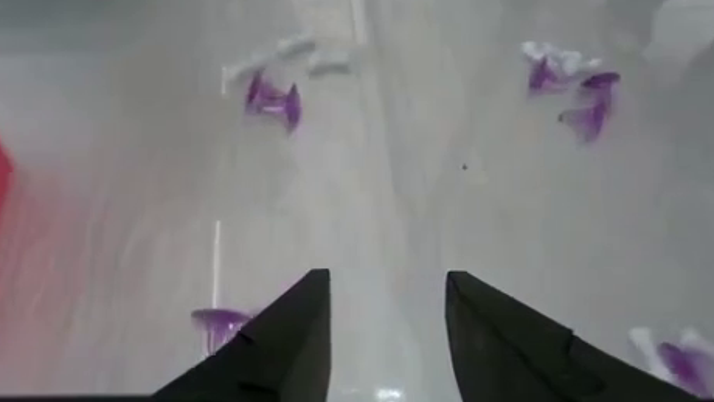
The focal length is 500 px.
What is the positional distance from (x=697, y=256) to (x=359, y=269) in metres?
0.165

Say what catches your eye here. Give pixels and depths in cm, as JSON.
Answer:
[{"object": "purple trinket", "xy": [218, 328], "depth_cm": 20.9}]

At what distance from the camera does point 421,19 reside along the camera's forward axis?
1.044 feet

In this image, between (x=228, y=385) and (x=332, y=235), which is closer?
(x=228, y=385)

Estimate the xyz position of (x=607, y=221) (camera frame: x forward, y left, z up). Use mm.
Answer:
(251, -124, -10)

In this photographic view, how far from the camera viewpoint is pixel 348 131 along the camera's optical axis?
0.267m

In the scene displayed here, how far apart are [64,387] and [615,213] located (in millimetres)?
261

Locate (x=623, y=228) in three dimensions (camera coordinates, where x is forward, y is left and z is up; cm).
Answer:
(25.0, -13.1, -1.4)

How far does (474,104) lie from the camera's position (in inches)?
11.19

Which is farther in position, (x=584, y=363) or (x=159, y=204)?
(x=159, y=204)

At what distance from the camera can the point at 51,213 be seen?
22.9cm

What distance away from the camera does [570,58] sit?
31.0cm

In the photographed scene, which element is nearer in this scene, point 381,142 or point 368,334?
point 368,334

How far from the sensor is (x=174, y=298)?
213 mm

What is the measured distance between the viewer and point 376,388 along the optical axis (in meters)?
0.202

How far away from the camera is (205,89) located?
27.5 centimetres

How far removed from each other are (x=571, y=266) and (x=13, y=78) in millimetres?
306

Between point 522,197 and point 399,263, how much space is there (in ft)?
0.243
